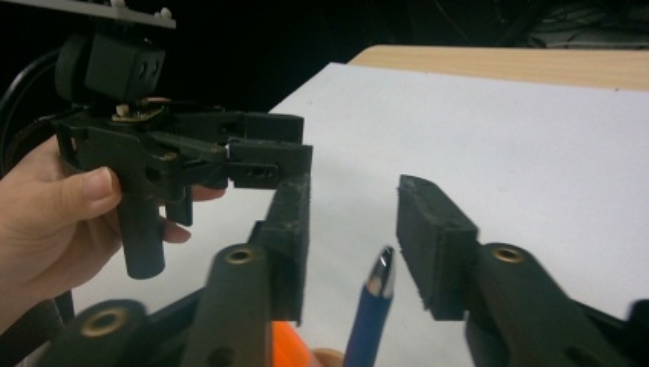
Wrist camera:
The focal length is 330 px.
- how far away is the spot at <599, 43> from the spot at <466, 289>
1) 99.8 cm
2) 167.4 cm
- 2) 167.4 cm
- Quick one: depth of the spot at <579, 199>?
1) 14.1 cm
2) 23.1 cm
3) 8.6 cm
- 2) 23.1 cm
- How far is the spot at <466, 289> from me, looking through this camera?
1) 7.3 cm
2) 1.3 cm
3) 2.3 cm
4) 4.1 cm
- 1) 7.3 cm
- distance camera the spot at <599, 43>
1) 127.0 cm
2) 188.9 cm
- 1) 127.0 cm
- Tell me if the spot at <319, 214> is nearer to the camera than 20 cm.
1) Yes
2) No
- 2) No
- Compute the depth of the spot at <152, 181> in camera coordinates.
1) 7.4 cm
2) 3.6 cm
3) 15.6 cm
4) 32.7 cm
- 3) 15.6 cm
